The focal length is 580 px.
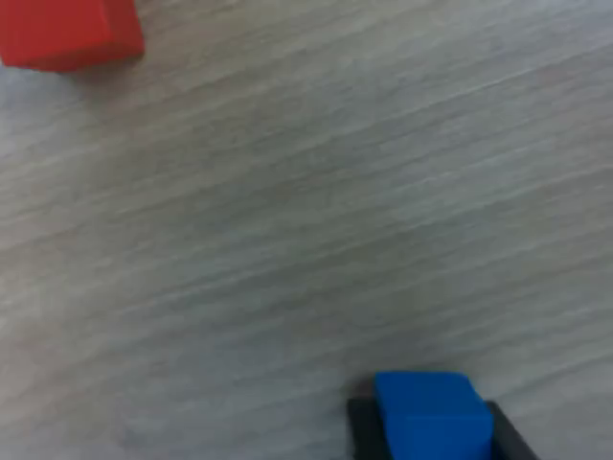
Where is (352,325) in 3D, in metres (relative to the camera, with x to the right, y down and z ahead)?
(0.013, 0.026, 0.165)

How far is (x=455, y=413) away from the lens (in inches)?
5.54

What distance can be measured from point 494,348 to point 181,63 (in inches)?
4.52

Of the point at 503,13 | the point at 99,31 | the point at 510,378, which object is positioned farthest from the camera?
the point at 510,378

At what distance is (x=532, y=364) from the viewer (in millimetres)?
167

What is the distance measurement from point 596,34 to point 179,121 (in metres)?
0.107

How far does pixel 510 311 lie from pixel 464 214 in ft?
0.102

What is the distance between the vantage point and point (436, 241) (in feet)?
0.522

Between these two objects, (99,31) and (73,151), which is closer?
(99,31)

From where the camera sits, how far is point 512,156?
154 millimetres

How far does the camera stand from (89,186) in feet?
0.516

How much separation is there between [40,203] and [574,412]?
160 millimetres

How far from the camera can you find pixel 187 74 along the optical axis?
15.0 cm

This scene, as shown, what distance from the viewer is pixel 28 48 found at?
12.4 cm

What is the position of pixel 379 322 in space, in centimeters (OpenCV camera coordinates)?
(2.1, 2.6, 16.5)

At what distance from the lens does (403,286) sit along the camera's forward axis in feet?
0.532

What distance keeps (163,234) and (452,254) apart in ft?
0.260

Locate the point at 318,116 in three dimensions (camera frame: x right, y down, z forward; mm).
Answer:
(3, -30, 152)

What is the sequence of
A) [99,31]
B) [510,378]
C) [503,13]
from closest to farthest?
[99,31]
[503,13]
[510,378]

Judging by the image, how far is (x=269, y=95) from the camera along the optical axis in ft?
0.496

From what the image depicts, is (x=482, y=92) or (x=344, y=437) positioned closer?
(x=482, y=92)

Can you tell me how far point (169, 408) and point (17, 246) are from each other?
0.062 m

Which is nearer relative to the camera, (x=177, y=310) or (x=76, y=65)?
(x=76, y=65)
